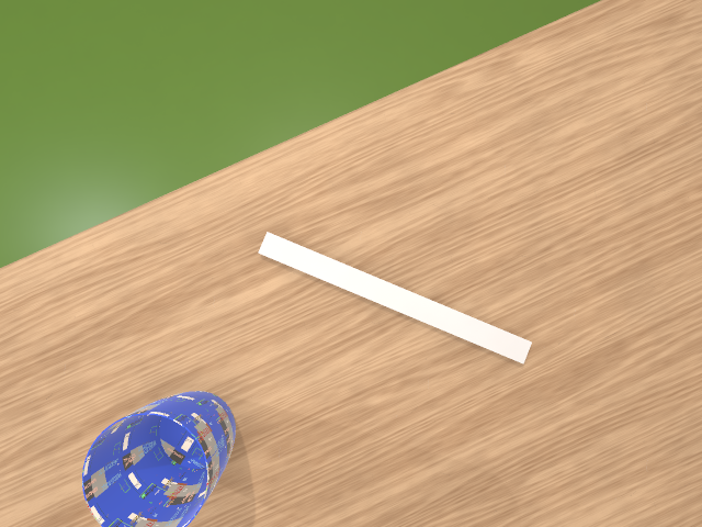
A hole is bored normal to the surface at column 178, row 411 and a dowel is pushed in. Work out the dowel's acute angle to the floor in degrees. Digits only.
1

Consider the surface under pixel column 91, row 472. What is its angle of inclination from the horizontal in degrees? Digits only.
90

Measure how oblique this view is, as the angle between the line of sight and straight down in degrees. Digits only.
3

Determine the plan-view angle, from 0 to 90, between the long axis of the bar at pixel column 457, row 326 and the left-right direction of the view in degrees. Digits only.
23

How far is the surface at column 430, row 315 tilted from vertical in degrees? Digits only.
90

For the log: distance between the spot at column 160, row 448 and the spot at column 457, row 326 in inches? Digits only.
11.6

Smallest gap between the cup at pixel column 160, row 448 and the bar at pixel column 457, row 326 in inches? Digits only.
5.3

